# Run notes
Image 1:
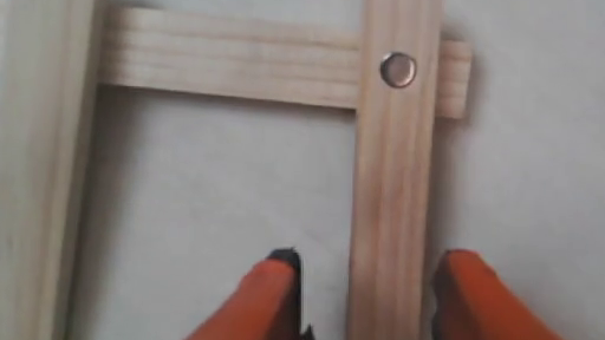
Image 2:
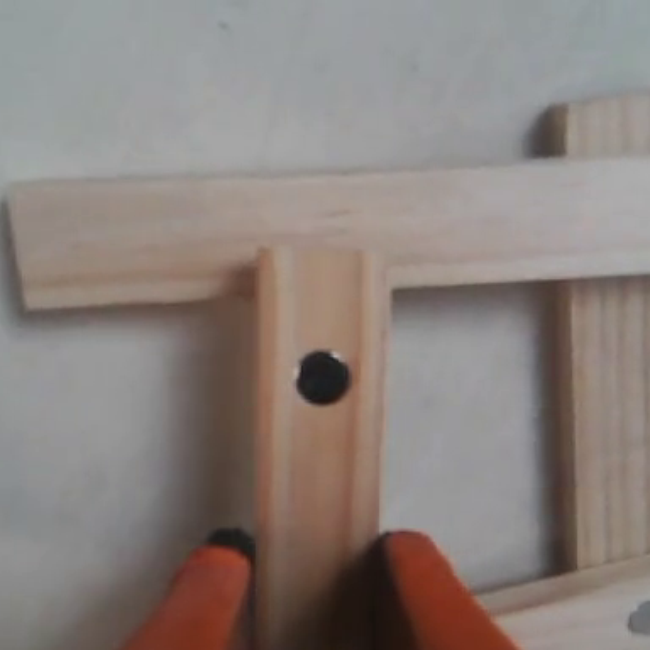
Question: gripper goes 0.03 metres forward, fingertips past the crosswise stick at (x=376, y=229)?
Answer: yes

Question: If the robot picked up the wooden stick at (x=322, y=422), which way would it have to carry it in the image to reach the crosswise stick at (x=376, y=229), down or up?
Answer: up

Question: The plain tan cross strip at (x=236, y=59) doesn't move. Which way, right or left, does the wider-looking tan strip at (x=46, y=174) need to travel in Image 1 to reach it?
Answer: right

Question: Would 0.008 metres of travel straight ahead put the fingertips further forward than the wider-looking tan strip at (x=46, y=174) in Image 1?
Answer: no

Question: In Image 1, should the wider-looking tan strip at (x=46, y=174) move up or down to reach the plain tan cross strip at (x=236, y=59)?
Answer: up

